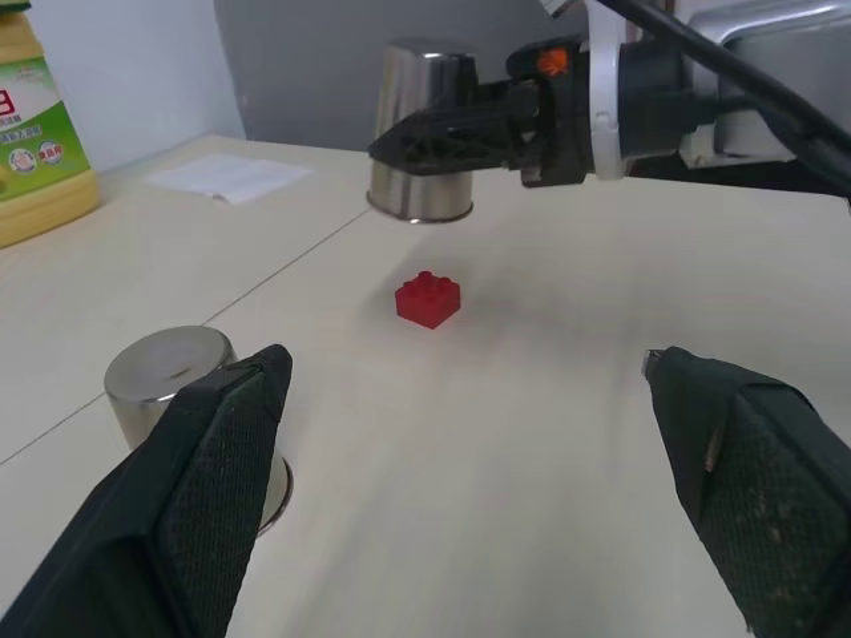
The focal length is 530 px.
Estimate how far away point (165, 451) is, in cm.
6.6
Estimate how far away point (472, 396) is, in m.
0.28
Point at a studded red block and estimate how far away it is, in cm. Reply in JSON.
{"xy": [428, 299], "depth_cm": 33.6}
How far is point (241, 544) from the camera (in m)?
0.08
